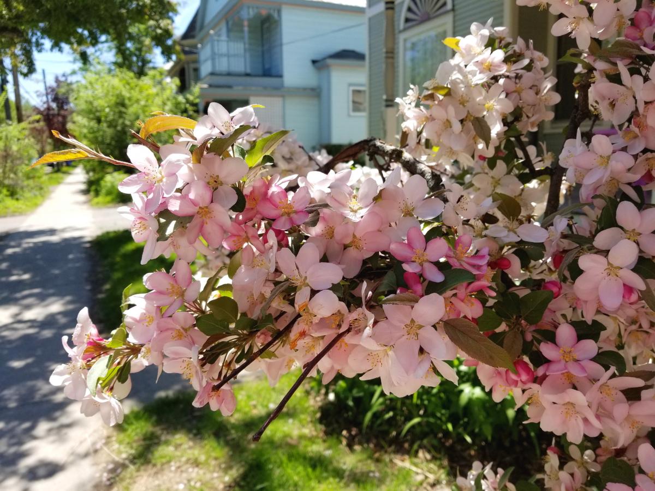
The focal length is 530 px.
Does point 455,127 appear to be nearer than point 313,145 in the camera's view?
Yes

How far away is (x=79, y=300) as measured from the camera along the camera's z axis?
584 centimetres

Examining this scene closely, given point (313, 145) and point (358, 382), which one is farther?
point (313, 145)

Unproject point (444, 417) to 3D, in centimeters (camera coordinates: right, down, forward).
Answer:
(64, 94, 289)

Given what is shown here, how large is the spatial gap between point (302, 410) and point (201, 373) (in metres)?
2.70

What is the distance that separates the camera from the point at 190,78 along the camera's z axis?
976 inches

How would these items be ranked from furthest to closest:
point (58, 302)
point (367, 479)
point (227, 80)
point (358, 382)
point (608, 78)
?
point (227, 80) → point (58, 302) → point (358, 382) → point (367, 479) → point (608, 78)

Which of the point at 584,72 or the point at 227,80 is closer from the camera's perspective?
the point at 584,72

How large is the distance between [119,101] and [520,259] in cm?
1389

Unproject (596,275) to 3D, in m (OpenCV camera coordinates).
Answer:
(0.39, 0.04, 0.77)

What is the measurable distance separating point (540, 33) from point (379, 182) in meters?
5.47

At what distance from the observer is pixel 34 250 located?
8.30 m

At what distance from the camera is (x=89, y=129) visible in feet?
43.4

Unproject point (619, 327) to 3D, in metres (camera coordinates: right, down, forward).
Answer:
(0.56, 0.16, 1.01)

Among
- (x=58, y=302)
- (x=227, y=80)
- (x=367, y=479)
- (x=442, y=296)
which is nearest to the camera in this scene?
(x=442, y=296)

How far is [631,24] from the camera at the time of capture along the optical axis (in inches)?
44.3

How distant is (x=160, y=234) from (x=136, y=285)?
5.19m

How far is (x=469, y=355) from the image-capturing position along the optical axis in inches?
26.6

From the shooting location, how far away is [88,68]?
15602 mm

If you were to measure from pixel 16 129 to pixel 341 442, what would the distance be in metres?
14.8

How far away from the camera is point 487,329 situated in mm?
799

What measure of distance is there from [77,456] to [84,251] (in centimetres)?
583

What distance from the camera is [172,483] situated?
2.68 meters
